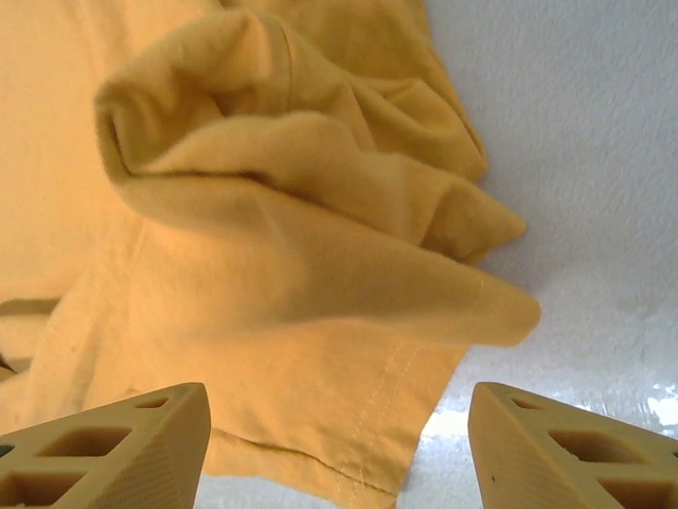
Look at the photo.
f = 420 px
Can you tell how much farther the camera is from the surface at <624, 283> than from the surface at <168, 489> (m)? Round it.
0.04
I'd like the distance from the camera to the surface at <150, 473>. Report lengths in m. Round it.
0.07
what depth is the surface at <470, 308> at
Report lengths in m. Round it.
0.11
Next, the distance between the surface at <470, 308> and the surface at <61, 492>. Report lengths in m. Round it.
0.09
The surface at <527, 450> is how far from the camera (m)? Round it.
0.07
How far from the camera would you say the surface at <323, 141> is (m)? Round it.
0.09
